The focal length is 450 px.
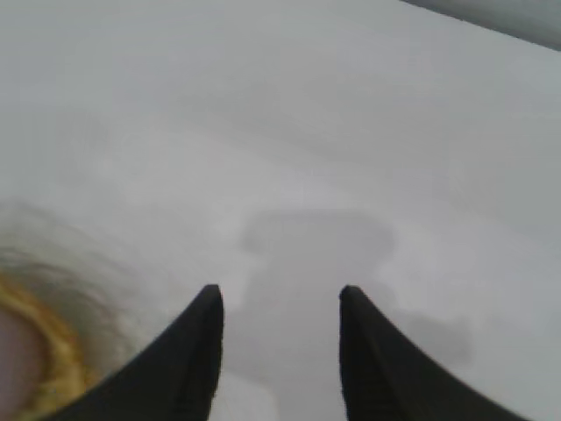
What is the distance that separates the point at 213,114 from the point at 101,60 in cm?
9.3

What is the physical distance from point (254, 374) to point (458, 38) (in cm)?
24.7

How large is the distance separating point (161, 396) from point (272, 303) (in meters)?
0.192

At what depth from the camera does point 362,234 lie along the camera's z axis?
0.267m

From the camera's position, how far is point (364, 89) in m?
0.292

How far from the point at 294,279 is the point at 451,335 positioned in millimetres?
91

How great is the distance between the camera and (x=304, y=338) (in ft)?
0.827

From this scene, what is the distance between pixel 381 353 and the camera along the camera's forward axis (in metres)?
0.087

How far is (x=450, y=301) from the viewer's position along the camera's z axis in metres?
0.253

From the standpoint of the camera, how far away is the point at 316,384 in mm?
245

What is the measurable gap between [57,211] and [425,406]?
27.3 centimetres

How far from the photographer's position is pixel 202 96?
0.299 metres

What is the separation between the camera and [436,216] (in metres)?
0.266

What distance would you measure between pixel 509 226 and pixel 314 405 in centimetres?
15.0

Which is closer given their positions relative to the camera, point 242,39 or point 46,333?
point 46,333

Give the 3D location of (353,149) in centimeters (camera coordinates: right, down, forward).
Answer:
(4.4, -3.2, 28.0)

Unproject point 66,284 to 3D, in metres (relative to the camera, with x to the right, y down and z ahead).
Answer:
(-0.131, 0.050, 0.274)

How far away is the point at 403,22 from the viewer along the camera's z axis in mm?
308

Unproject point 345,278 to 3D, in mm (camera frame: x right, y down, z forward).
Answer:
(36, 45, 261)
